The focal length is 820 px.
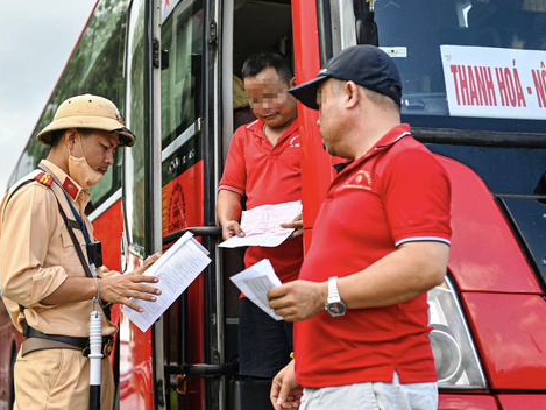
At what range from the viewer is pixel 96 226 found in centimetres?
574

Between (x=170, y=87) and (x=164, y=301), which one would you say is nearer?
(x=164, y=301)

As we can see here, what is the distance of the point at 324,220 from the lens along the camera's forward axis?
7.15ft

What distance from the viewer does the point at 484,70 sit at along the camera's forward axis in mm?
2757

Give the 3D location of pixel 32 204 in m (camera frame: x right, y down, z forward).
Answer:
(-0.87, 0.00, 2.95)

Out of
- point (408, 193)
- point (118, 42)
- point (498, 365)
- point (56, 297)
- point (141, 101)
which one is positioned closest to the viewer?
point (408, 193)

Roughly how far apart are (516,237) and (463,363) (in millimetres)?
422

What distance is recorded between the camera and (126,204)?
424cm

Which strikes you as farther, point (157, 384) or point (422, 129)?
point (157, 384)

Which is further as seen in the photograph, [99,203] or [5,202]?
[99,203]

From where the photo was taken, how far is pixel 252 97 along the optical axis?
349 cm

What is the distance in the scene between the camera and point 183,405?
143 inches

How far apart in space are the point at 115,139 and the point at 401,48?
1237 millimetres

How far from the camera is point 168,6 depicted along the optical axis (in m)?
4.21

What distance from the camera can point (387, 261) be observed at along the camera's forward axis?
194cm

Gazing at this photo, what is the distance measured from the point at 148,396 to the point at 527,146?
210cm

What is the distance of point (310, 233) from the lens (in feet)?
8.68

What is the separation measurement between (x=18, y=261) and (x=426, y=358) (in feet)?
5.08

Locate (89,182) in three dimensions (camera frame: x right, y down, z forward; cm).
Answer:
(-73, -9, 324)

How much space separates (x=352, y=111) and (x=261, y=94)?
4.34ft

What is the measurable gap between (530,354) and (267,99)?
1.60 metres

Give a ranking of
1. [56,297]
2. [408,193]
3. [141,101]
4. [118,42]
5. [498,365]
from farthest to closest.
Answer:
[118,42] → [141,101] → [56,297] → [498,365] → [408,193]

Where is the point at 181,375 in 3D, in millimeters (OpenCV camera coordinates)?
(-408, 757, 3610)
